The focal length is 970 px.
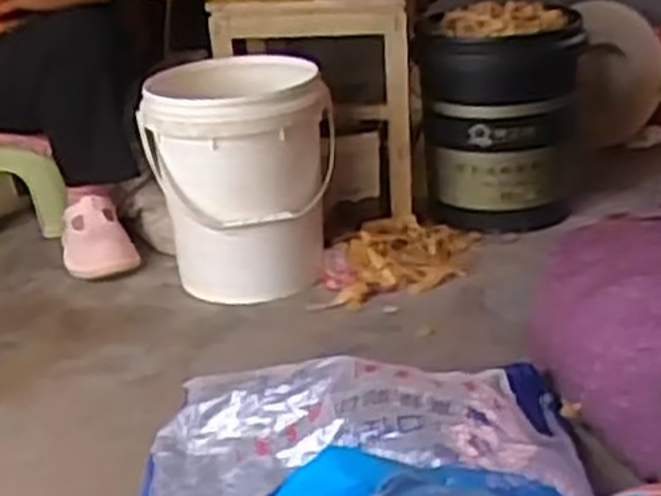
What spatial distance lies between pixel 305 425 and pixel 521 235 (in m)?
0.79

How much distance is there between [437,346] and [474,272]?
0.23 metres

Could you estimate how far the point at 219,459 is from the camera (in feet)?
3.61

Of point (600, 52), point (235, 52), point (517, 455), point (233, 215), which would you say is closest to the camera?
point (517, 455)

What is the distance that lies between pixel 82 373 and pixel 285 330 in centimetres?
31.8

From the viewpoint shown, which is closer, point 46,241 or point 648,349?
point 648,349

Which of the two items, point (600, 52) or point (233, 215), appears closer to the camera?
point (233, 215)

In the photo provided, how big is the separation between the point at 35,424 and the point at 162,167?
442mm

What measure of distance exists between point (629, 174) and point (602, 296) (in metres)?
0.87

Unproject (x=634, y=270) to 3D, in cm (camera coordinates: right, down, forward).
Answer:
(36.6, 2.7, 118.6)

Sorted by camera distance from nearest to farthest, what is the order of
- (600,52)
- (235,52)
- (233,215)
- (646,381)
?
(646,381) < (233,215) < (235,52) < (600,52)

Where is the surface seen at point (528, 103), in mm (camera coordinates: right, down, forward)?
(342, -250, 1701)

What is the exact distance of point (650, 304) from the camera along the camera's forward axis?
114.8cm

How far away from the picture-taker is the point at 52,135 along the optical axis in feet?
5.61

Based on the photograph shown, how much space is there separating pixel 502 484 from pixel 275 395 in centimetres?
63.4

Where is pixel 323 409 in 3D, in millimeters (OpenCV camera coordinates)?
(-7, 177, 1066)

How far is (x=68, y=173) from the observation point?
170.0cm

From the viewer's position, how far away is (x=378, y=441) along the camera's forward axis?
966 millimetres

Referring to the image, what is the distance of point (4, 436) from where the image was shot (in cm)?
126.6

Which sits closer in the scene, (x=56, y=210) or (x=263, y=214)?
(x=263, y=214)

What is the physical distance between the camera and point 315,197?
1.55 meters

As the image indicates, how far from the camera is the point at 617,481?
3.822 ft

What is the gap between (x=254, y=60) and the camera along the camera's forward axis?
166.4 centimetres
